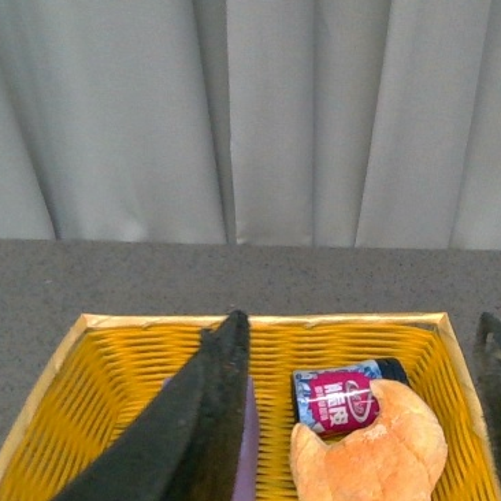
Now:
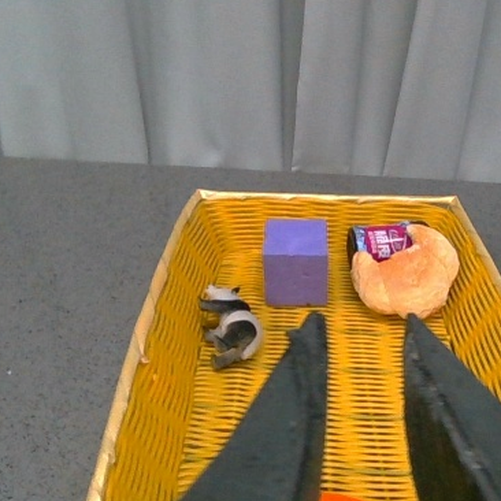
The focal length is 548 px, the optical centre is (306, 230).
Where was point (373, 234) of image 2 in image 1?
[322, 391]
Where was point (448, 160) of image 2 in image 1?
[440, 225]
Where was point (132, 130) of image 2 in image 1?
[25, 201]
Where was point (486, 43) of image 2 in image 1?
[488, 77]
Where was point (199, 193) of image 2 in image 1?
[84, 321]
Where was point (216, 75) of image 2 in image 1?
[124, 132]
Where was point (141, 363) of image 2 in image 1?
out of view
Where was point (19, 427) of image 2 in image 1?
out of view
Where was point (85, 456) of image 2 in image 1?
out of view
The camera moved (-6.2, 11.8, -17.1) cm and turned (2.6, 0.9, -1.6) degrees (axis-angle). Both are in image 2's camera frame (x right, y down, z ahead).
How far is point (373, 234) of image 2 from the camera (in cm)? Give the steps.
Match in image 1: (322, 391)
Lens distortion: small
Corrected for the turn = (322, 391) rotated by (-2.6, -0.9, 1.6) degrees = (309, 419)
Parallax in y = 419 - 234 = 185 px
Pixels from centre = 419 - 230 = 189 px
Depth = (focal length · move down - pixels from centre · move ahead) / parallax = (548 · 11.8 - 189 · (-17.1)) / 185 = (6466.4 - (-3231.9)) / 185 = 9698.3 / 185 = 52.4 cm
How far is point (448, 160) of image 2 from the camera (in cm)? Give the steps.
Match in image 1: (440, 225)
Lens distortion: small
Corrected for the turn = (440, 225) rotated by (-2.6, -0.9, 1.6) degrees = (431, 253)
Parallax in y = 253 - 160 = 93 px
Pixels from centre = 253 - 230 = 23 px
Depth = (focal length · move down - pixels from centre · move ahead) / parallax = (548 · 11.8 - 23 · (-17.1)) / 93 = (6466.4 - (-393.3)) / 93 = 6859.7 / 93 = 73.8 cm
